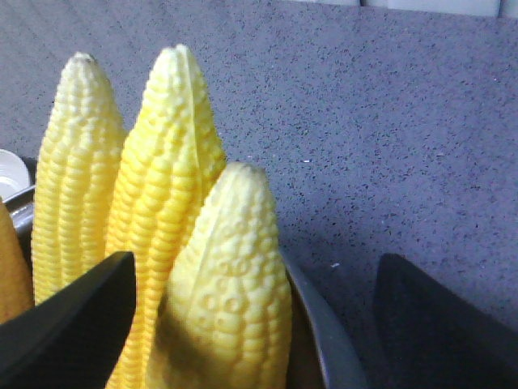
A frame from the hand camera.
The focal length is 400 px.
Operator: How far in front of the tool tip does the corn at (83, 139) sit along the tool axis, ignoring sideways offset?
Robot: approx. 5.1cm
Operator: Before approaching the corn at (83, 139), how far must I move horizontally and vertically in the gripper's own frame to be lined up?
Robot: left by 6.6cm; up by 3.1cm
